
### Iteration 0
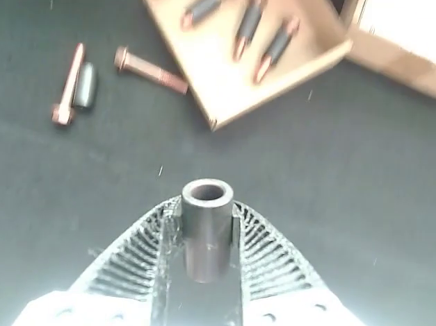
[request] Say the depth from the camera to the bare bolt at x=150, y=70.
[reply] ~0.313 metres.
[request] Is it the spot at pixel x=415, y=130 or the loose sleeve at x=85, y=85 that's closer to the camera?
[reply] The loose sleeve at x=85, y=85.

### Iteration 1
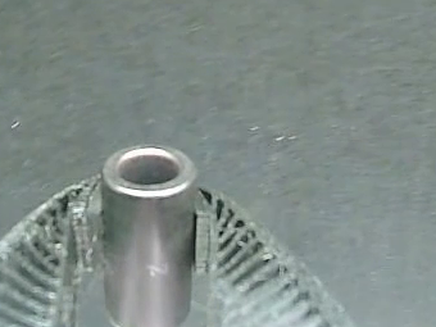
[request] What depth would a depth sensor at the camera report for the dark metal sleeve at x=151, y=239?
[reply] ~0.119 metres.
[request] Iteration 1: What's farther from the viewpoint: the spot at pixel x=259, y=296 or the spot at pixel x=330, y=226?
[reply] The spot at pixel x=330, y=226.

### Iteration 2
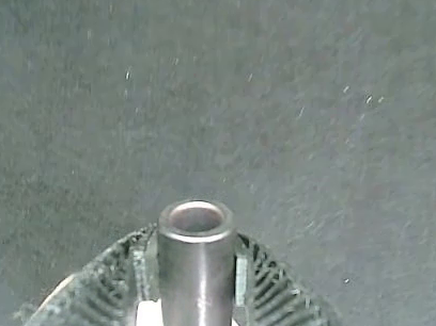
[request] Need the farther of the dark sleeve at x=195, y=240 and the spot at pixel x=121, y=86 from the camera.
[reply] The spot at pixel x=121, y=86.
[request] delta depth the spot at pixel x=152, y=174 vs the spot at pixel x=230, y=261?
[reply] ~0.106 metres.
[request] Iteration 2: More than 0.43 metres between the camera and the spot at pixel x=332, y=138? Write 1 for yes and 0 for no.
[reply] 0
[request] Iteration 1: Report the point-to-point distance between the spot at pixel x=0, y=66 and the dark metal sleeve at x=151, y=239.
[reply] ~0.137 metres.
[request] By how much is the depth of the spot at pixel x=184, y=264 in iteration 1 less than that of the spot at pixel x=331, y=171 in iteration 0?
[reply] 0.210 metres.
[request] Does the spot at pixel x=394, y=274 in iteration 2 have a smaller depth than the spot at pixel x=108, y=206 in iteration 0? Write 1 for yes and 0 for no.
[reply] 1
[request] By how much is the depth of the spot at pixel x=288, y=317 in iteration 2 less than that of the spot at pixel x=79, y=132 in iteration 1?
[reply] 0.135 metres.
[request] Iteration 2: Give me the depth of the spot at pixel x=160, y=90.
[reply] ~0.218 metres.
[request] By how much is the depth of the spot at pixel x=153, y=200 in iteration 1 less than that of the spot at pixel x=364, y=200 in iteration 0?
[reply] 0.225 metres.
